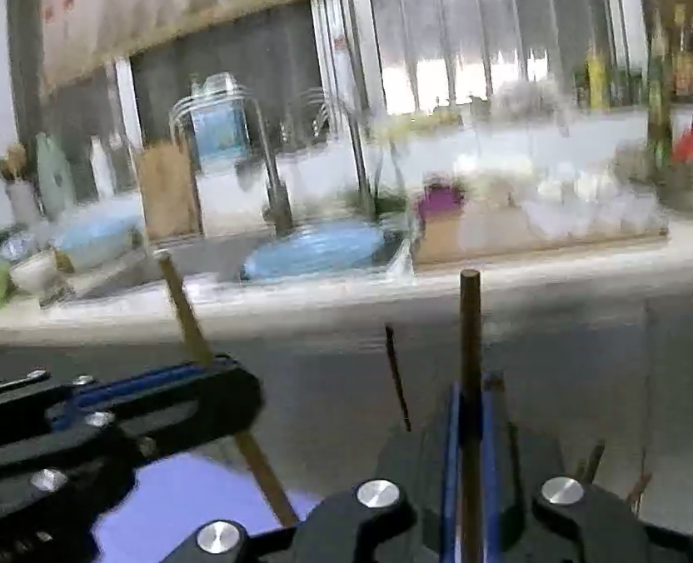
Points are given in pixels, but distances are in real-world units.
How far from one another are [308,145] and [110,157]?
68.8 cm

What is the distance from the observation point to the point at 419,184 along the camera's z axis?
1.149 m

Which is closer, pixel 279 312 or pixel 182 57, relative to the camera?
pixel 279 312

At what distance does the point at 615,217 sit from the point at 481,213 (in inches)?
10.53

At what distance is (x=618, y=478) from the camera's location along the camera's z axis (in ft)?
2.407

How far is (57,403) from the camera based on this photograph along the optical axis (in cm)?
14.6

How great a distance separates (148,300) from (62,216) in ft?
2.936

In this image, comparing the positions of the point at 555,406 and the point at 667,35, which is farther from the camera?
the point at 667,35

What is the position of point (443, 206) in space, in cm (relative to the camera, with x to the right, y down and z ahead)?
(18.8, -14.8, 98.4)

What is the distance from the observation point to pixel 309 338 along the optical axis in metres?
0.770

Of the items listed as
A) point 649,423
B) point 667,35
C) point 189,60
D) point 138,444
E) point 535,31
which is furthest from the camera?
point 189,60

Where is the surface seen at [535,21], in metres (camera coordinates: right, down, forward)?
(0.470, -0.699, 1.169)

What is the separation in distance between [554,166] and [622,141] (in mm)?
183

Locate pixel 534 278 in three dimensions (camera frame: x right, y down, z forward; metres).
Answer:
(0.247, -0.003, 0.645)

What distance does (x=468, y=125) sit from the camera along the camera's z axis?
1.117 m

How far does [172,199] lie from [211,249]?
276 millimetres

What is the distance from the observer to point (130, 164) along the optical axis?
1444 millimetres

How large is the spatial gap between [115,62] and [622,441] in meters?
1.624

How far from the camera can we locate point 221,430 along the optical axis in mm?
137

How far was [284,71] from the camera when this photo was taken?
1282 mm

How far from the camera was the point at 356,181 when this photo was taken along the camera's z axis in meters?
1.197

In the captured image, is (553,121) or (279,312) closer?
(279,312)

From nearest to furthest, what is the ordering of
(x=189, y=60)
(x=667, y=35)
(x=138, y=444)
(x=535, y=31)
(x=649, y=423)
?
(x=138, y=444) < (x=649, y=423) < (x=667, y=35) < (x=535, y=31) < (x=189, y=60)
